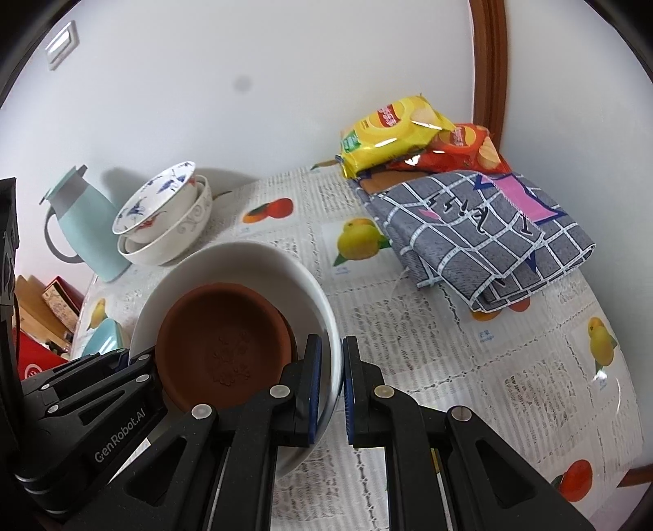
(1) depth of pixel column 203, row 240
Answer in a sentence.
Solution: The photo places pixel column 203, row 240 at a depth of 36.9 centimeters.
(2) depth of pixel column 380, row 360
Answer in a sentence.
Solution: The photo places pixel column 380, row 360 at a depth of 22.0 centimeters.
(3) depth of pixel column 400, row 313
Answer in a sentence.
Solution: The photo places pixel column 400, row 313 at a depth of 24.3 centimeters.
(4) depth of pixel column 432, row 262
Answer in a sentence.
Solution: The photo places pixel column 432, row 262 at a depth of 21.6 centimeters.
